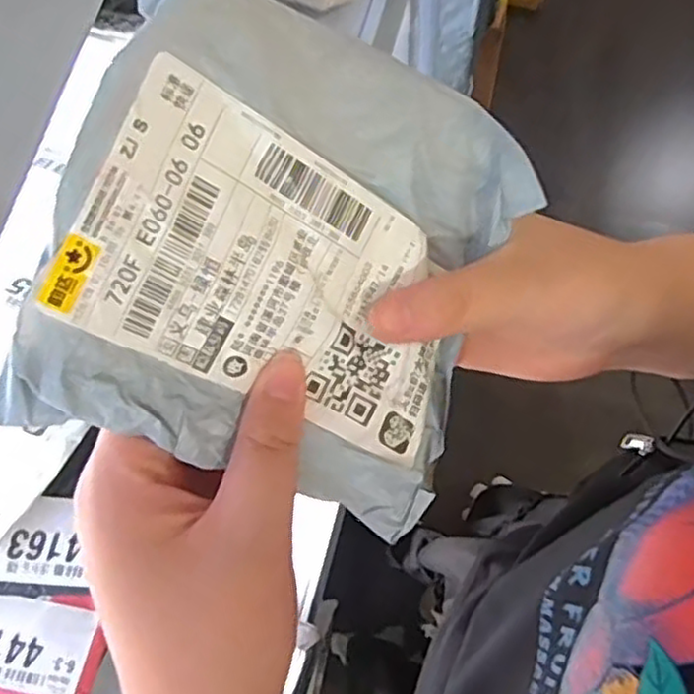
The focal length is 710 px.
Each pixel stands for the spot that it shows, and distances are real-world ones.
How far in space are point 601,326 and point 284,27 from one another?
0.14 meters

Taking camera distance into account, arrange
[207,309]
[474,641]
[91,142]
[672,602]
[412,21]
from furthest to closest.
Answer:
[412,21]
[474,641]
[672,602]
[207,309]
[91,142]

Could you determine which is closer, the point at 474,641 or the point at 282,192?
the point at 282,192

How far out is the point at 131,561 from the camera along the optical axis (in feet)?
0.65

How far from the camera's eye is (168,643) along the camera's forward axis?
19.7 cm

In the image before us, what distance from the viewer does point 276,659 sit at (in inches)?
7.97

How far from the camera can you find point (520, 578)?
1.308 feet

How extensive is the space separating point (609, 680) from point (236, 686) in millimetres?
131

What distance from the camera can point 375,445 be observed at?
0.763 ft

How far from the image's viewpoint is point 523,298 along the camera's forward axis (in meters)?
0.23

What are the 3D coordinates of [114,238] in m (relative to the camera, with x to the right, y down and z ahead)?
(-0.060, -0.028, 0.191)

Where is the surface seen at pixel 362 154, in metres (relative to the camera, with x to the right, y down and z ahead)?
(0.005, -0.059, 0.222)

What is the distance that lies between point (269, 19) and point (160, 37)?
0.04 m

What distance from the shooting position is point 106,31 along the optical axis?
0.39m

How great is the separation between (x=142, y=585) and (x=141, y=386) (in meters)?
0.06

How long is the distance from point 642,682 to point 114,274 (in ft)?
0.69

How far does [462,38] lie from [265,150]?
775 mm

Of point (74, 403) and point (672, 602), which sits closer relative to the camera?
point (74, 403)

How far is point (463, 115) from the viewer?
235 millimetres

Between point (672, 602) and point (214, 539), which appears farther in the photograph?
point (672, 602)

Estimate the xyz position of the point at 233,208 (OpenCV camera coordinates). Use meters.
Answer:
(-0.031, -0.039, 0.204)

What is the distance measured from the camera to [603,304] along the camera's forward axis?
24.9 cm

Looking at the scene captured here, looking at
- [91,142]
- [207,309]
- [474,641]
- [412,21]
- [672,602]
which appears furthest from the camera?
[412,21]
